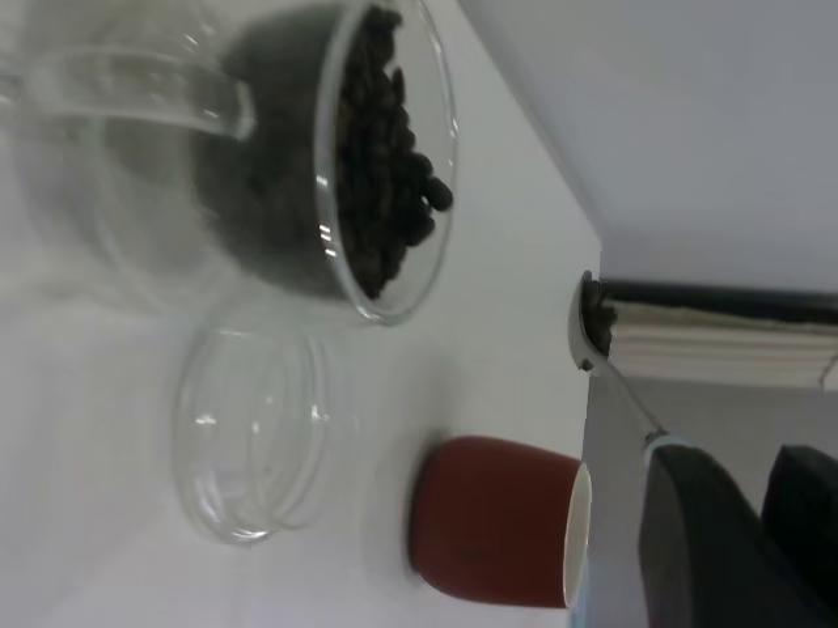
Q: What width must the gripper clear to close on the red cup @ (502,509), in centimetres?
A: The breadth of the red cup @ (502,509) is about 9.7 centimetres.
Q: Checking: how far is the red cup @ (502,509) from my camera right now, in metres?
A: The distance from the camera to the red cup @ (502,509) is 0.406 metres.
